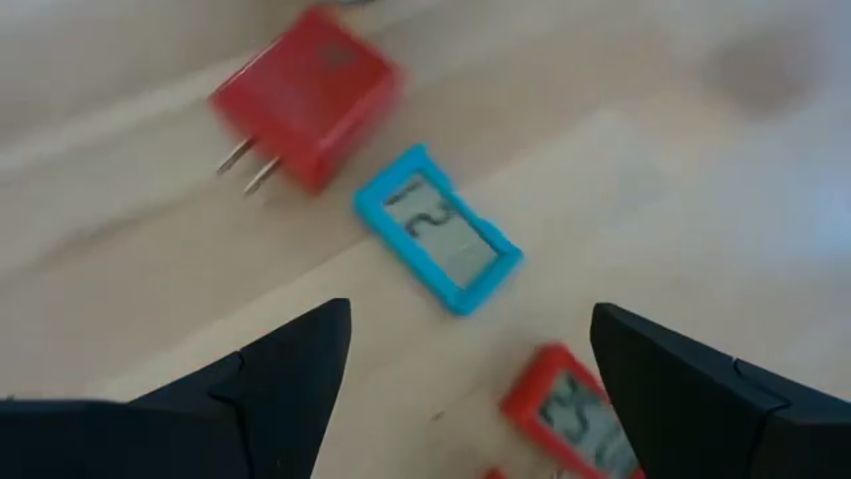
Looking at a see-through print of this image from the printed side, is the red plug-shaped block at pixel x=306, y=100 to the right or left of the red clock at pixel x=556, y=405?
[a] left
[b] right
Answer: a
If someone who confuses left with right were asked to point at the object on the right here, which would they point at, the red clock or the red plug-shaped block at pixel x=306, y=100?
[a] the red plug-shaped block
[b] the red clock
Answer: a
